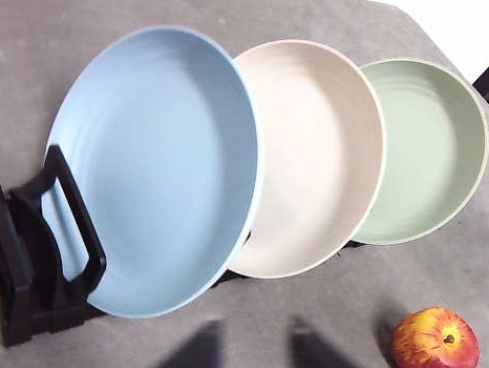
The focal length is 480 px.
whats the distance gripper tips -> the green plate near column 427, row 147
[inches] 16.9 inches
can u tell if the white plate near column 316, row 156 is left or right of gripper right
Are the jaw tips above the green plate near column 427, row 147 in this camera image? no
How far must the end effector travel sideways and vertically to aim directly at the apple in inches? 6.4 inches right / 6.9 inches down
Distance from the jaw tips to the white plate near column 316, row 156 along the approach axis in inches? 11.2 inches
